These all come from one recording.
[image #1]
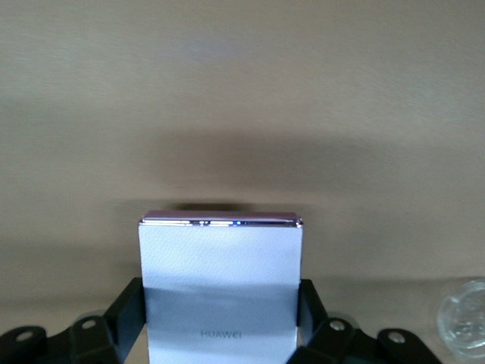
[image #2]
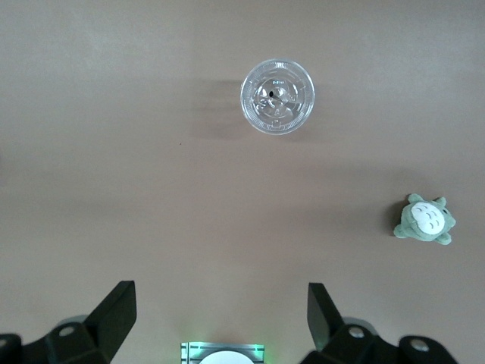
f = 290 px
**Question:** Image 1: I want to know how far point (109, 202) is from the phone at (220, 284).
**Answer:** 8.0 cm.

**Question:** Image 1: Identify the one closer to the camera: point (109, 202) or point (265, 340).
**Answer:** Point (265, 340).

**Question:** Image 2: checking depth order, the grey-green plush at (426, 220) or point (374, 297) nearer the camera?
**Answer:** The grey-green plush at (426, 220).

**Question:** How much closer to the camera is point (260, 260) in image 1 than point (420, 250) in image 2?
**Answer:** 49.0 cm.

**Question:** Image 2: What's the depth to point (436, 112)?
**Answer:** 53.9 cm.

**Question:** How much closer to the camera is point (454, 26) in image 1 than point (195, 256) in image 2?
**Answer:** 45.2 cm.

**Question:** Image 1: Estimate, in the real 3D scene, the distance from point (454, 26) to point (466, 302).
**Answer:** 18.3 cm.

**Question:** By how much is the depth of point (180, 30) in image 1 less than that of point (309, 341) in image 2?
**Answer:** 53.7 cm.

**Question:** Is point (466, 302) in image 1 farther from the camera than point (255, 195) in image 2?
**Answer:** No.

